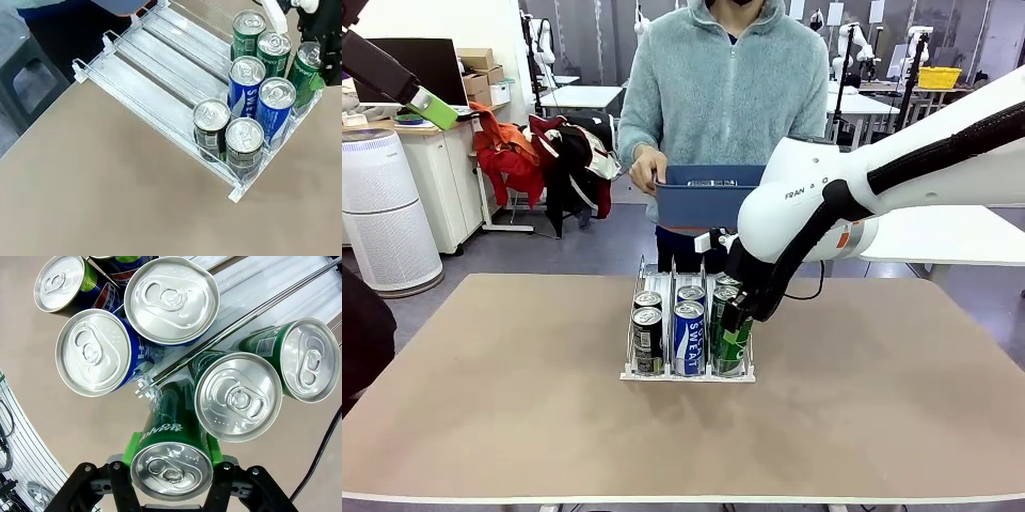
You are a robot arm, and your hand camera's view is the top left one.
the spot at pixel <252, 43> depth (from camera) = 25 in
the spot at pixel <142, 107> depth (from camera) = 29 in
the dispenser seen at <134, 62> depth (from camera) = 31 in
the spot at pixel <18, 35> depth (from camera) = 59 in
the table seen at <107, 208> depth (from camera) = 26 in
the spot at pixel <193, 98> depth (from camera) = 29 in
